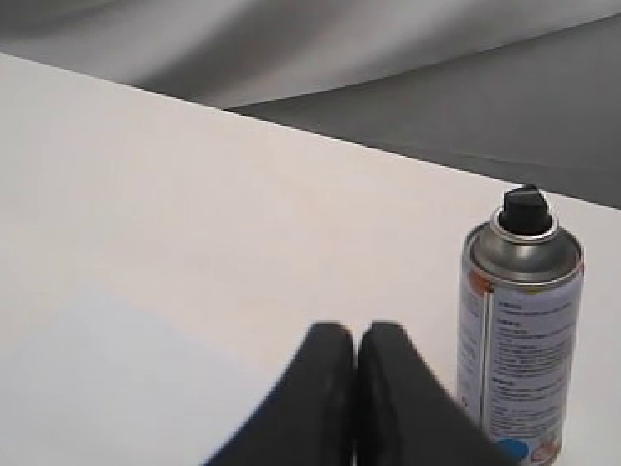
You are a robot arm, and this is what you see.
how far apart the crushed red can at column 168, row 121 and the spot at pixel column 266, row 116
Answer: no crushed red can visible
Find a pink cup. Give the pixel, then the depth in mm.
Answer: not in this picture
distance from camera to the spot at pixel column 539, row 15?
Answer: approximately 964 mm
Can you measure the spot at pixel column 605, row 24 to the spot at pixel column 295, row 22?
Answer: approximately 404 mm
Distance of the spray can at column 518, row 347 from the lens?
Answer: approximately 419 mm
